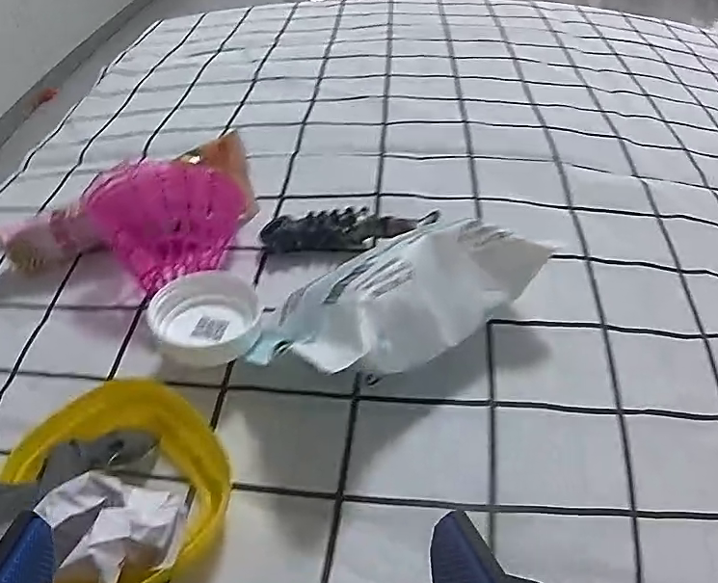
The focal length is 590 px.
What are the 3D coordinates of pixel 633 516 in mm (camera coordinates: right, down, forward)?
(89, 65, 162)

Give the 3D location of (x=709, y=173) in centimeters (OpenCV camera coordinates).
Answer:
(21.1, -7.6, 30.4)

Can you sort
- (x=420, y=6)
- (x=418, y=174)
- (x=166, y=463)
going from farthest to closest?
(x=420, y=6)
(x=418, y=174)
(x=166, y=463)

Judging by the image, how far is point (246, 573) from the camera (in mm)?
155

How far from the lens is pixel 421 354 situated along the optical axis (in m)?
0.185

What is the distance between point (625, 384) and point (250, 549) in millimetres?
143

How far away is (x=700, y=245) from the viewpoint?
25.6 cm

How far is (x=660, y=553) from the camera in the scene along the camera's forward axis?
0.153m

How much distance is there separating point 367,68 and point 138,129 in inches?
6.53

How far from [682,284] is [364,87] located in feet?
0.785

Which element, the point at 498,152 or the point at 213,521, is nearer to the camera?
the point at 213,521

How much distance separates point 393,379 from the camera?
0.676 ft

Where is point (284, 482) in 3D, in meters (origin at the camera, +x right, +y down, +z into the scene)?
(-0.022, 0.059, 0.177)

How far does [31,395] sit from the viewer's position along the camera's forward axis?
206 mm

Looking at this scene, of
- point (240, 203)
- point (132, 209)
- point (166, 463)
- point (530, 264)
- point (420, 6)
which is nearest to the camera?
point (166, 463)

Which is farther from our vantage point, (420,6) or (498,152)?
(420,6)

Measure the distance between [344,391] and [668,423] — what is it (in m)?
0.118

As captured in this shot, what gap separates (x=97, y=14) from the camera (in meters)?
1.907

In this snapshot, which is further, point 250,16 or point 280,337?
point 250,16

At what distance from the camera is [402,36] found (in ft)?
1.510

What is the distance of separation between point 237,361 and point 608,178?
0.216 meters

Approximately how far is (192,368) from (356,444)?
0.231ft

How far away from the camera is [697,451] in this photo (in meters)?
0.178
